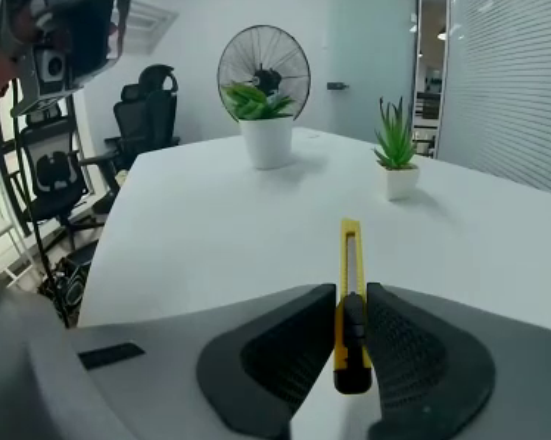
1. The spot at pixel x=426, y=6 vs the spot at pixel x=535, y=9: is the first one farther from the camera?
Yes
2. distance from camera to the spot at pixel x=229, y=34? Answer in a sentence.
The spot at pixel x=229, y=34 lies at roughly 1.99 metres from the camera.
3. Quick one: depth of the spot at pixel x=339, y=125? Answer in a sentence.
The camera sees the spot at pixel x=339, y=125 at a depth of 2.11 metres.
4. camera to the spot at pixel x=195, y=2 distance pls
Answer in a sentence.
Measured from the camera, the spot at pixel x=195, y=2 is 1.91 metres away.
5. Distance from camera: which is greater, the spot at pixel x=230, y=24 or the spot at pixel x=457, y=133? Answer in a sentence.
Ranking the spot at pixel x=230, y=24 and the spot at pixel x=457, y=133 by depth, the farther comes out as the spot at pixel x=230, y=24.
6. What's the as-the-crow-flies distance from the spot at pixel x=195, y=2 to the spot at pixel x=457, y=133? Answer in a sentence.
The 3D distance between the spot at pixel x=195, y=2 and the spot at pixel x=457, y=133 comes to 3.03 metres.
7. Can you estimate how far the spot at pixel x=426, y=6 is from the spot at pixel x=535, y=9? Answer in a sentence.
The spot at pixel x=426, y=6 lies at a distance from the spot at pixel x=535, y=9 of about 1.84 metres.
